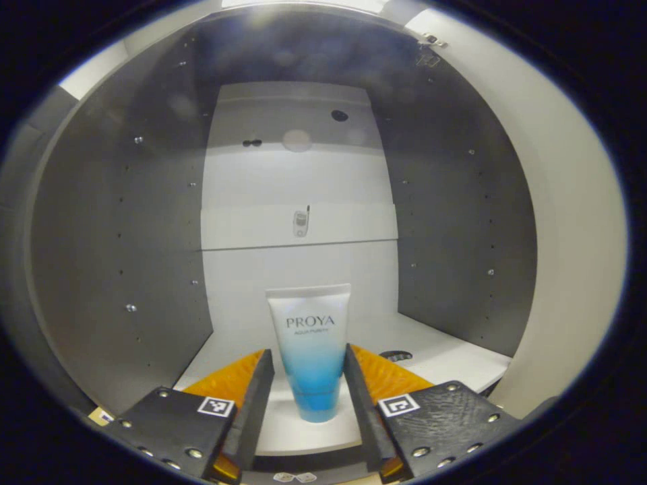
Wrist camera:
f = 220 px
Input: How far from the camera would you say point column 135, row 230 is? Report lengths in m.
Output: 0.148 m
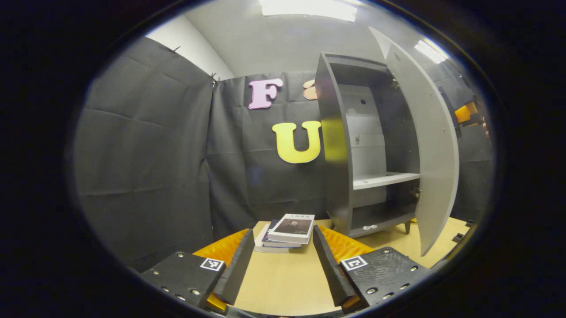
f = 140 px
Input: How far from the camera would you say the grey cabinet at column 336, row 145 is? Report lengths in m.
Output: 0.544 m
